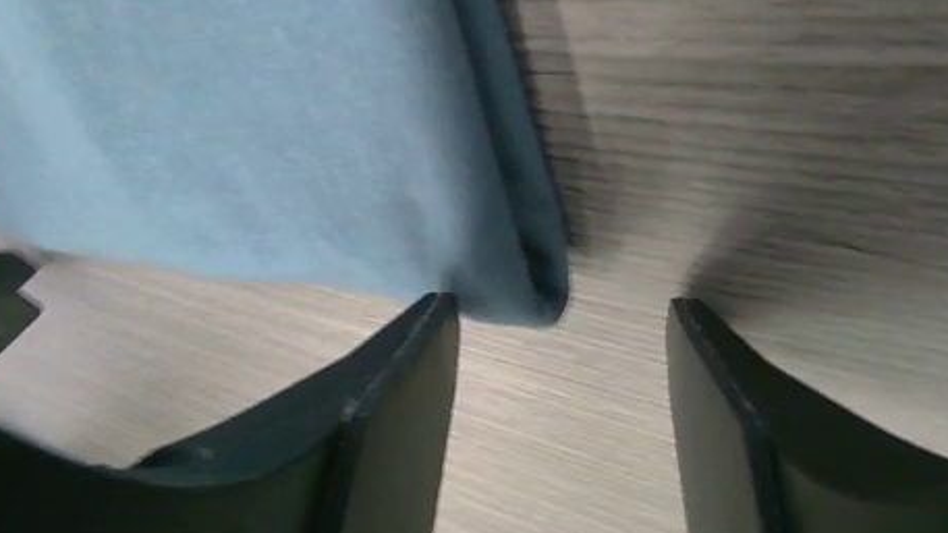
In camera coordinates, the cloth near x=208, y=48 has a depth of 164 millimetres.
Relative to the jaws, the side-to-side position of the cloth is 72 millimetres to the left.
